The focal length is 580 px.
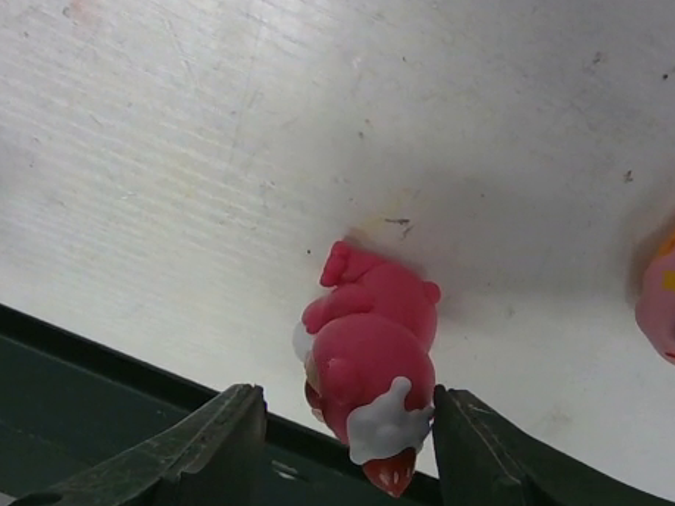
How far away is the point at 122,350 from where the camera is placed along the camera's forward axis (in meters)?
0.23

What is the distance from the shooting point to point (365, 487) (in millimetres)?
253

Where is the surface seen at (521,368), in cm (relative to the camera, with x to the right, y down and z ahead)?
(6.3, 3.9, 19.4)

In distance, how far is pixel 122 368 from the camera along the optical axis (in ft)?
0.79

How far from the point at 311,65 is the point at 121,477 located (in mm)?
107

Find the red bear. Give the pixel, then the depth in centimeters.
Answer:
[368, 343], 14.1 centimeters

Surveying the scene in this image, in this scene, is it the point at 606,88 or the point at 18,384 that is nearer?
the point at 606,88

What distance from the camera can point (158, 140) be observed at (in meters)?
0.17

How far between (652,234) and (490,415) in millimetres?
83

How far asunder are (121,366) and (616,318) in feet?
0.62

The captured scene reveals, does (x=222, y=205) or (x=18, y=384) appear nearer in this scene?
(x=222, y=205)

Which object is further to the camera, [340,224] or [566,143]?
[340,224]

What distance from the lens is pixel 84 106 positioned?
0.17m

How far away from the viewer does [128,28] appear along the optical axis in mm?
151

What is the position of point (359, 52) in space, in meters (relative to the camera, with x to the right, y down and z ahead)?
(0.005, -0.049, 0.144)

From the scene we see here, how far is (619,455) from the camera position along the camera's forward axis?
8.27 inches

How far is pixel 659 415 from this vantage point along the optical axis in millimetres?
195
